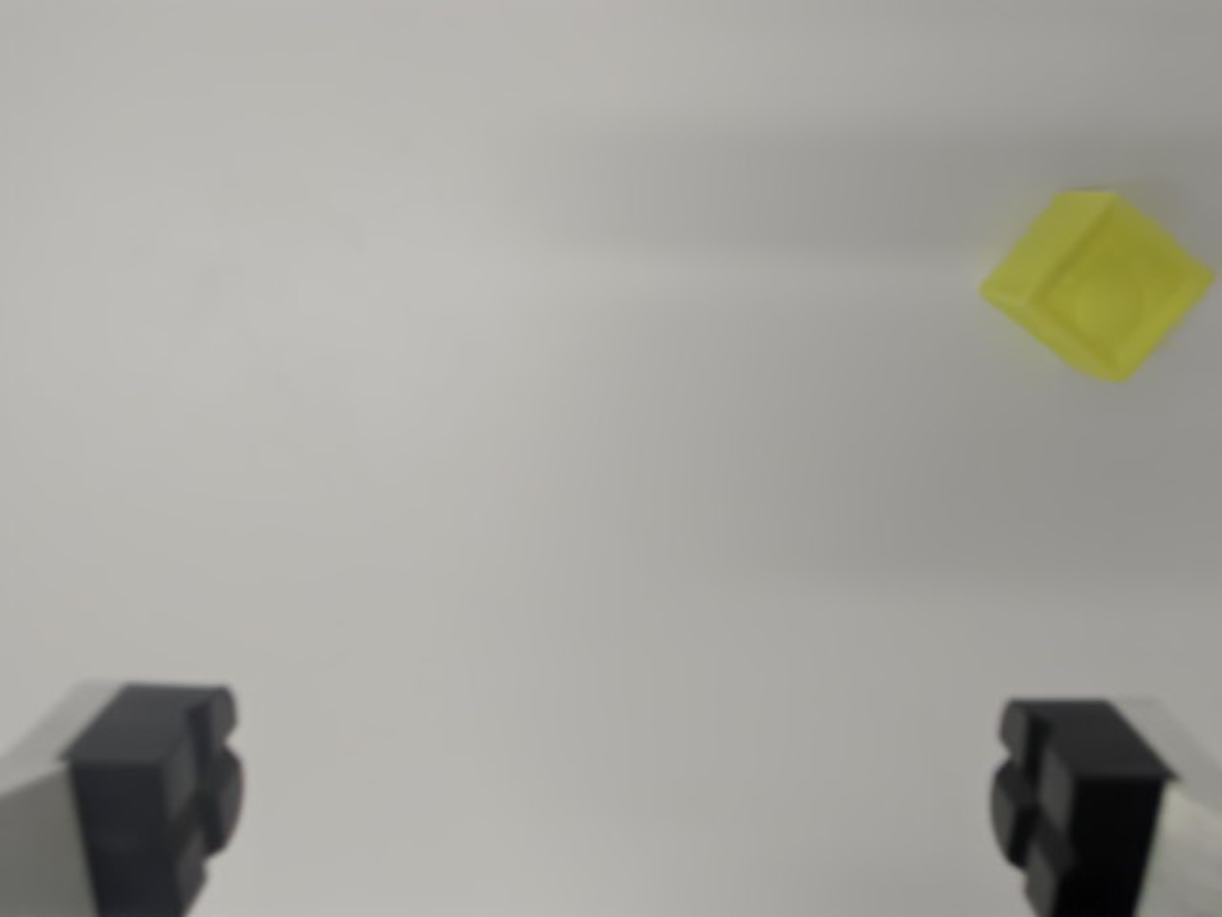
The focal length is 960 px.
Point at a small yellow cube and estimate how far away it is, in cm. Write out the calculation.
Location: (1098, 283)
Endpoints: (1030, 227), (1162, 337)
Size in pixels = sqrt((1162 - 1030)^2 + (337 - 227)^2) = 172 px
Actual size: about 7.0 cm
Depth = focal length * actual size / size in pixels = 960 * 7.0 / 172 = 39.1 cm
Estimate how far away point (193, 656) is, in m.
0.487
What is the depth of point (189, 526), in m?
0.470
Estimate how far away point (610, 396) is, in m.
0.446
